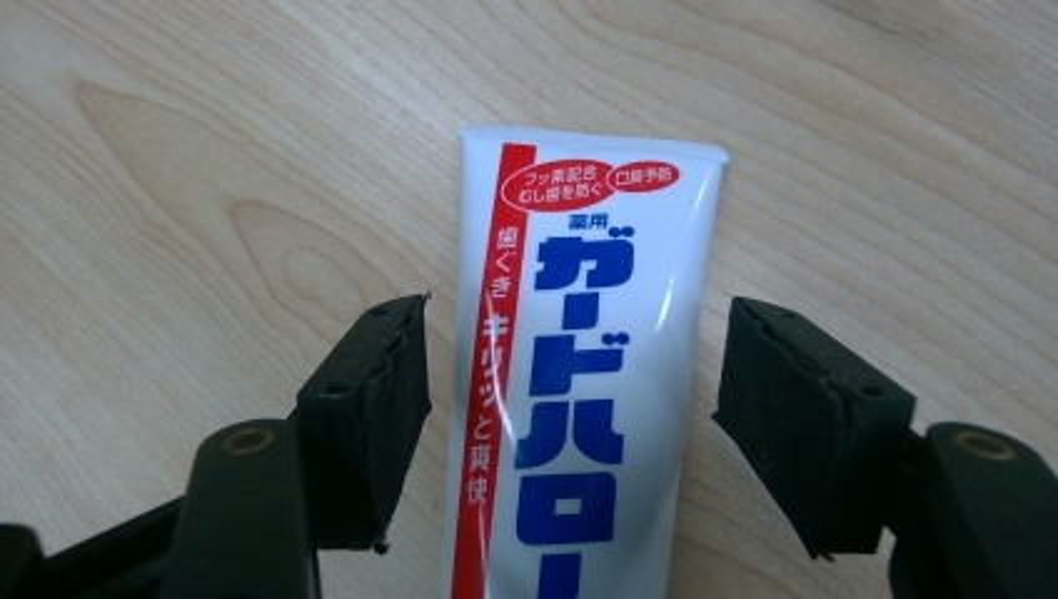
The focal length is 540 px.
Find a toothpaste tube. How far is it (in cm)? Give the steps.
Position in the image: (590, 205)
Edge pixels: (457, 361), (689, 372)
Span in the image = √((689 − 457)² + (372 − 361)²) = 232 px
Physical span ≈ 4.6 cm
Depth = focal length × physical span ÷ span in the image = 540 × 4.6 ÷ 232 = 10.7 cm
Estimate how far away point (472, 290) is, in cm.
11.2
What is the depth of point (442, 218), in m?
0.13
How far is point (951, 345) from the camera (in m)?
0.12
